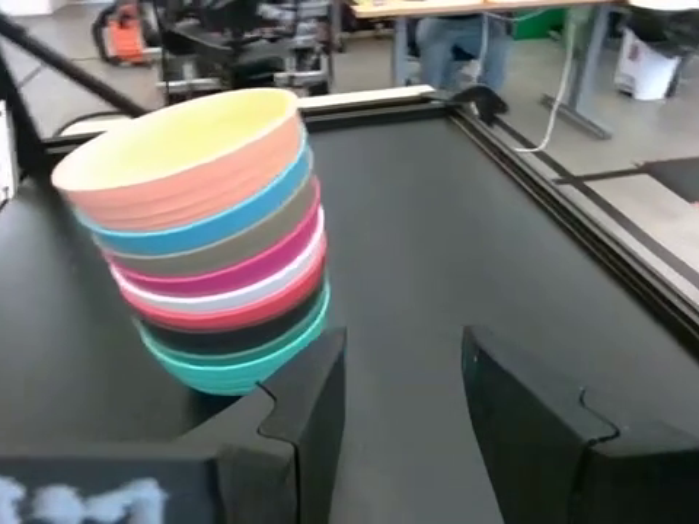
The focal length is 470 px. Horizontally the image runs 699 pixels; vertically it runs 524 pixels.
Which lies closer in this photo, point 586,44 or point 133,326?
point 133,326

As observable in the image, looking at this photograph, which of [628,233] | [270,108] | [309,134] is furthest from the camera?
[628,233]

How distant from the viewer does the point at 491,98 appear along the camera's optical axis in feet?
2.797

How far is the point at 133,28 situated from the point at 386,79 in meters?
2.240

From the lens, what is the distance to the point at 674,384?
37.4 cm

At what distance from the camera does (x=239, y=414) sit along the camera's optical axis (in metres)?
0.064

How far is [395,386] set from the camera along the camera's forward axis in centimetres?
38.7

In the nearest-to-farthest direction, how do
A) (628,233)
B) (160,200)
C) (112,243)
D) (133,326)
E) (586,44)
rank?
(160,200) → (112,243) → (133,326) → (628,233) → (586,44)

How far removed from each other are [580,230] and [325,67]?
6.595 feet

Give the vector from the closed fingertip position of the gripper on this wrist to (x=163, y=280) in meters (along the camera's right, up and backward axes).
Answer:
(-0.122, 0.008, -0.170)

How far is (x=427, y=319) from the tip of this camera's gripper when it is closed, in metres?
0.347

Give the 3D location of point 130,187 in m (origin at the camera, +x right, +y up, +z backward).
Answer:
(-0.109, 0.037, -0.235)

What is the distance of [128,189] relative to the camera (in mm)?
237

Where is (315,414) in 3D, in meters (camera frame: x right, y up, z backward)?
(-0.005, -0.022, -0.067)

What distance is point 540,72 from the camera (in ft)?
11.946

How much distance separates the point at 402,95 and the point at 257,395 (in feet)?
3.022

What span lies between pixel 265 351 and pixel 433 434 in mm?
141

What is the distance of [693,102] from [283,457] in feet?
12.830

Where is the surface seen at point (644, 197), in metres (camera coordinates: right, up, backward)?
(1.374, 0.302, -2.142)

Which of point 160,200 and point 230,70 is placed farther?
point 230,70

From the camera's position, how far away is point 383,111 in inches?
33.52

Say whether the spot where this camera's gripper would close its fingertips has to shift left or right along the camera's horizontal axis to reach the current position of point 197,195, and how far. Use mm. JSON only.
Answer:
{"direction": "left", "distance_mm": 90}

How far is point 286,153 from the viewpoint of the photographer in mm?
265

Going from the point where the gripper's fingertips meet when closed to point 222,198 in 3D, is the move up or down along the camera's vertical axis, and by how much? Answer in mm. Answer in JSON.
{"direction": "up", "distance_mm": 52}

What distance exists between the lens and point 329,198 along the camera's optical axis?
0.642 metres

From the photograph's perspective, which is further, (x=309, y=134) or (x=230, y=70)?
(x=309, y=134)

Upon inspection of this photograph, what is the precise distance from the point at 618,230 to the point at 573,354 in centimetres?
180.0
